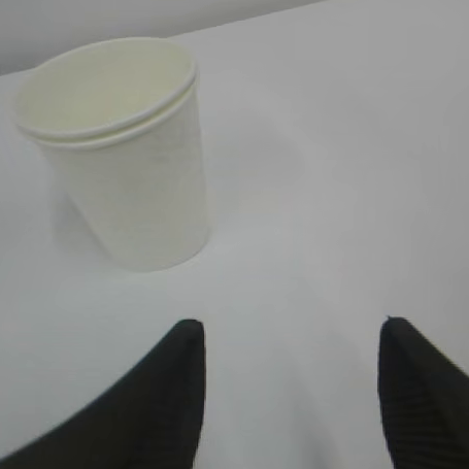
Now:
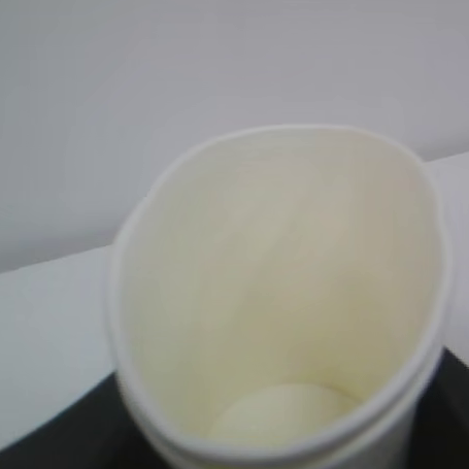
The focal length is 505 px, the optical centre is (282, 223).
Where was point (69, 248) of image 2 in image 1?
[58, 53]
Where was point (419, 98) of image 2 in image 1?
out of view
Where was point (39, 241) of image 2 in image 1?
[31, 44]
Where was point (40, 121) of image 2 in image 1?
out of view
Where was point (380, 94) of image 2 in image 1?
out of view
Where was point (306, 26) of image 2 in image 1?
out of view
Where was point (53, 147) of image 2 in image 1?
out of view
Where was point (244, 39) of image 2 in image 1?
out of view
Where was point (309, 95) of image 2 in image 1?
out of view
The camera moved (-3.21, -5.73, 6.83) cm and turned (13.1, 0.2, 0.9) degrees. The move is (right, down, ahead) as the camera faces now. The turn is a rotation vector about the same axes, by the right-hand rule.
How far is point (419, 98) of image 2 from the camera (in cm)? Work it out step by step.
Same point in image 1: out of view, so can't triangulate
Depth by eye ≈ 44.0 cm
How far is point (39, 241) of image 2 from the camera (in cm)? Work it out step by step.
Same point in image 1: (31, 44)
Lens distortion: small
Corrected for the turn = (31, 44) rotated by (-13.1, -0.2, -0.9) degrees = (40, 170)
Disparity in y = 170 − 241 = -71 px
Pixels from centre = 170 − 223 = -53 px
Depth = (focal length × move down − pixels from centre × move ahead) / disparity = (505 × (-5.73) − (-53) × 6.83) / (-71) = (-2893.65 − (-361.99)) / (-71) = -2531.66 / (-71) = 35.7 cm
